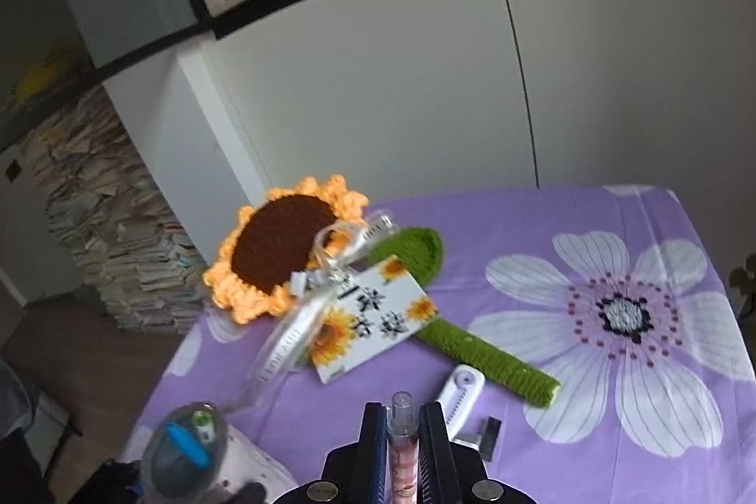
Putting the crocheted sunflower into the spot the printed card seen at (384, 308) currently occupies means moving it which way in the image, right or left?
right
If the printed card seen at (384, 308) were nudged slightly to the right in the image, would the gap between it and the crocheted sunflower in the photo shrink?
no
